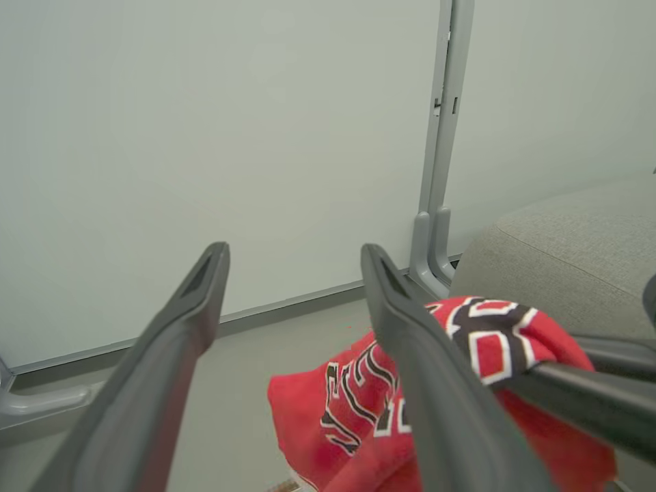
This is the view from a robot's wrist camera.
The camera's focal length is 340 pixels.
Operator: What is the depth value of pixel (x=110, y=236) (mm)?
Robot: I'd estimate 555 millimetres.
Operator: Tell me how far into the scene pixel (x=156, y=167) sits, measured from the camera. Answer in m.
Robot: Somewhere near 0.541 metres.
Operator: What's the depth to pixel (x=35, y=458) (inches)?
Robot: Maybe 20.3 inches.
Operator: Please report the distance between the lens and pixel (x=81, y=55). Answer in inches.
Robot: I'd estimate 16.8 inches.
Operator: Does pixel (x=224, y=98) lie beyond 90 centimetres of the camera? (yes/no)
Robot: No.
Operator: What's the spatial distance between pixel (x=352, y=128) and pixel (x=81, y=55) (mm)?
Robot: I'd say 474 millimetres.
